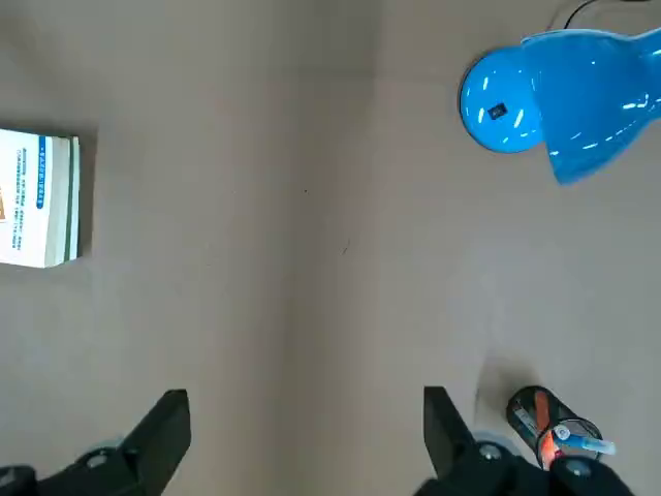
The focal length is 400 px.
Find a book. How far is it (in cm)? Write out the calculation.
Location: (39, 165)
Opposite edges: (40, 134), (40, 267)
Apparent size = 267 − 134 = 133 px
Real size ≈ 16.7 cm
Depth = focal length × real size ÷ apparent size = 400 × 16.7 ÷ 133 = 50.2 cm
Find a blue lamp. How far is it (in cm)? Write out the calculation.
Location: (576, 90)
Opposite edges: (559, 31), (561, 183)
Apparent size = √((561 − 559)² + (183 − 31)²) = 152 px
Real size ≈ 9.6 cm
Depth = focal length × real size ÷ apparent size = 400 × 9.6 ÷ 152 = 25.3 cm
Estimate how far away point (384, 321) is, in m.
0.589
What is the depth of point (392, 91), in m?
0.545
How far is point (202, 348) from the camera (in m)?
0.587
